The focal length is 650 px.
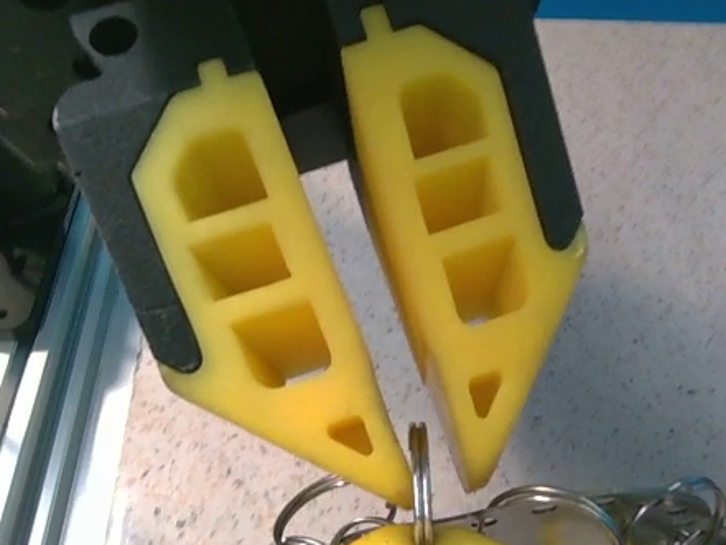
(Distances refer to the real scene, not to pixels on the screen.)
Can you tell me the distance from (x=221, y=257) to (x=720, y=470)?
1.018 feet

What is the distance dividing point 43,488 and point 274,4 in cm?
28.2

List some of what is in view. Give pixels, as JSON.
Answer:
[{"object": "keyring", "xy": [420, 478]}]

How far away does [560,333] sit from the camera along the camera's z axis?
0.359m

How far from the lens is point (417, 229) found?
0.280ft

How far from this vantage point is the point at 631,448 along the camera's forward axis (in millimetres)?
311

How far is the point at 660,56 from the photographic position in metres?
0.559

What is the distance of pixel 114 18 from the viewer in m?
0.091

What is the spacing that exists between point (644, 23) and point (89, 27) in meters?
0.619

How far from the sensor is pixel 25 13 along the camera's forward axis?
92 millimetres

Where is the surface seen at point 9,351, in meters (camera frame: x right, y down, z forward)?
(-0.184, 0.042, 0.349)

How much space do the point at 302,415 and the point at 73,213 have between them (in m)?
0.372

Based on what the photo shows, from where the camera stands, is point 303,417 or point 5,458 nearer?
point 303,417

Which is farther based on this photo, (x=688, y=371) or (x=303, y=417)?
(x=688, y=371)

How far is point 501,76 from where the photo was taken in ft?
0.286

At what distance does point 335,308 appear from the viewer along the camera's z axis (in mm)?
85

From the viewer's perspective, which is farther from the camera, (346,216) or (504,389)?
(346,216)

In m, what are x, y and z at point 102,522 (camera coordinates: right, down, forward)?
(-0.117, 0.113, 0.292)
